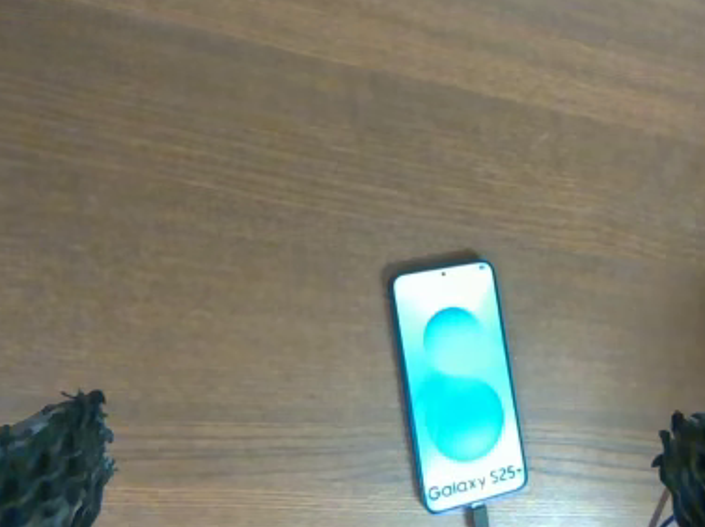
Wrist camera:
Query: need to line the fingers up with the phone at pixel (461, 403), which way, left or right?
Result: right
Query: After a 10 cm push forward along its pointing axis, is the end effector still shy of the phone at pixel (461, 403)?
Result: Yes.
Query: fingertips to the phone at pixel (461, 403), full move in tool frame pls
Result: 4.2 cm right, then 21.2 cm down, then 24.0 cm forward.
